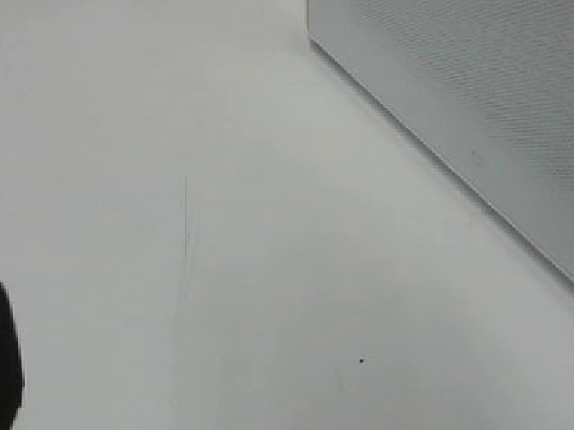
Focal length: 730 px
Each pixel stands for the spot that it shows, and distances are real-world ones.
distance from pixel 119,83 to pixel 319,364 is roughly 0.25 m
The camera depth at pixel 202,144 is 0.49 m.
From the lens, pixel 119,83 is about 0.52 m away.
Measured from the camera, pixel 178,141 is 0.49 m away.
